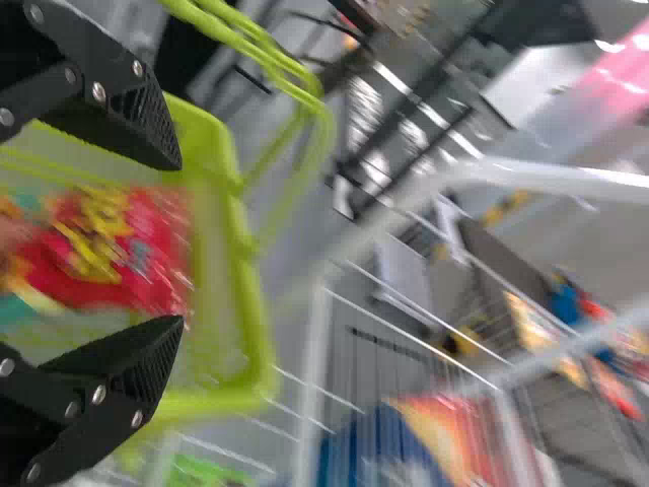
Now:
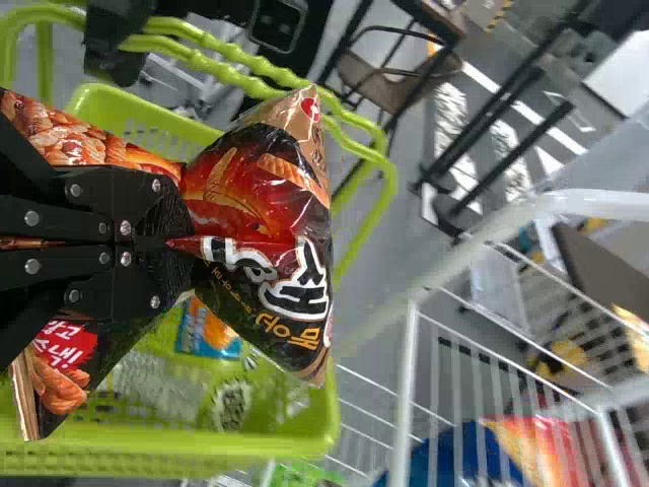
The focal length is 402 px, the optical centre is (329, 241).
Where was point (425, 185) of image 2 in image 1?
[338, 177]
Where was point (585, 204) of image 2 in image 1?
[500, 173]
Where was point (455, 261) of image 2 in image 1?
[368, 235]
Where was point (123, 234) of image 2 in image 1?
moved
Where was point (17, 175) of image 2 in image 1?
on the gripper
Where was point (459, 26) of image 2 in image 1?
[376, 19]
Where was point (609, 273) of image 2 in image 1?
[503, 264]
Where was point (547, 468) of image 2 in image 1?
[452, 447]
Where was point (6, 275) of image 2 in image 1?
out of view
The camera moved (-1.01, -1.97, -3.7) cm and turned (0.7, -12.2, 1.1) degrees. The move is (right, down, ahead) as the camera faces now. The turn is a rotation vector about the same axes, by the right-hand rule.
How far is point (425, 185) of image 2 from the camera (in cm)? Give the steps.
Match in image 1: (338, 177)
Lens distortion: small
Without the rotation = (338, 177) rotated by (-0.7, 12.2, -1.1) degrees = (424, 179)
Disparity in y = 179 - 185 = -6 px, too small to triangulate
Depth ≈ 244.3 cm
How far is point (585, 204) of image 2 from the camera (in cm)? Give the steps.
Match in image 1: (500, 173)
Lens distortion: small
Without the rotation = (500, 173) rotated by (-0.7, 12.2, -1.1) degrees = (611, 165)
Disparity in y = 165 - 204 = -39 px
Pixels from centre = 165 - 241 = -76 px
Depth = (focal length × move down - pixels from centre × move ahead) / disparity = (402 × (-1.97) - (-76) × (-3.7)) / (-39) = (-791.94 - 281.2) / (-39) = -1073.14 / (-39) = 27.5 cm
